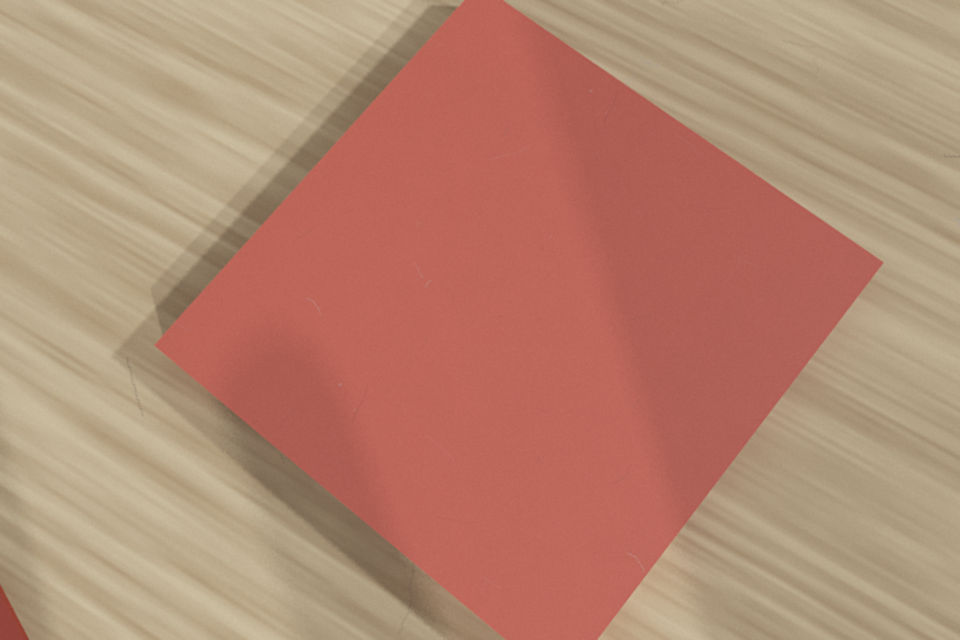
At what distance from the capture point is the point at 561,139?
0.802 ft

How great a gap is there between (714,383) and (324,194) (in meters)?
0.088

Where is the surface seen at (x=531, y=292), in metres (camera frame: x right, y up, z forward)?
(0.010, 0.005, 0.235)

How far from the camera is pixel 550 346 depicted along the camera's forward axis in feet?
0.761

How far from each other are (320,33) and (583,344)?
95mm

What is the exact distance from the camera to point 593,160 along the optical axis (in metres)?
0.243

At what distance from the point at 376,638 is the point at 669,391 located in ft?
0.242

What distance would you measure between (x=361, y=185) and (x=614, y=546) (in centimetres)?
8.9

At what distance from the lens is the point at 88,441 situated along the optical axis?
9.49 inches

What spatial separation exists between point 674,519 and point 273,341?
8.5 cm

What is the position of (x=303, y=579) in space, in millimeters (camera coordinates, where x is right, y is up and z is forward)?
(-35, -51, 231)

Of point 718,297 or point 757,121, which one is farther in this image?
point 757,121

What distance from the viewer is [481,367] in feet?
0.760

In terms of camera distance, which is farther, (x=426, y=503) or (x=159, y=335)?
(x=159, y=335)

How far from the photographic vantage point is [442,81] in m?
0.249

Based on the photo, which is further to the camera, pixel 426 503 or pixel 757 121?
pixel 757 121

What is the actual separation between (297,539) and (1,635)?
59 millimetres

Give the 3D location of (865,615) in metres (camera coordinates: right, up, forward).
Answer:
(0.073, -0.056, 0.224)

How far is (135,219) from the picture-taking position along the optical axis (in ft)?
0.835

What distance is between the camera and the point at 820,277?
0.765 feet

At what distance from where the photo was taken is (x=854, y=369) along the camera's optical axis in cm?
23.7
